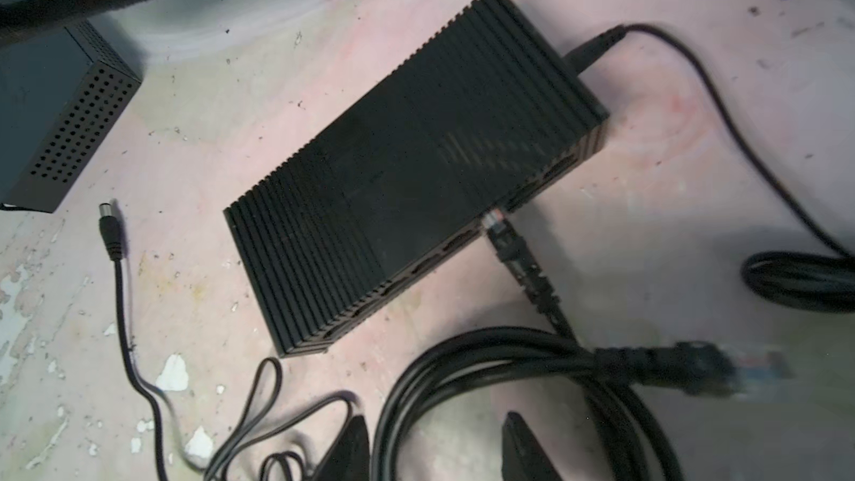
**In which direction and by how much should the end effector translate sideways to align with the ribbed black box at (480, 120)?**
Right: 2.0 cm

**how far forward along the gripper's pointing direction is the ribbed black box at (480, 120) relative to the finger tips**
7.0 cm

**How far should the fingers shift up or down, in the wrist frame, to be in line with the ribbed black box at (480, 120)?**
Up: 6.0 cm

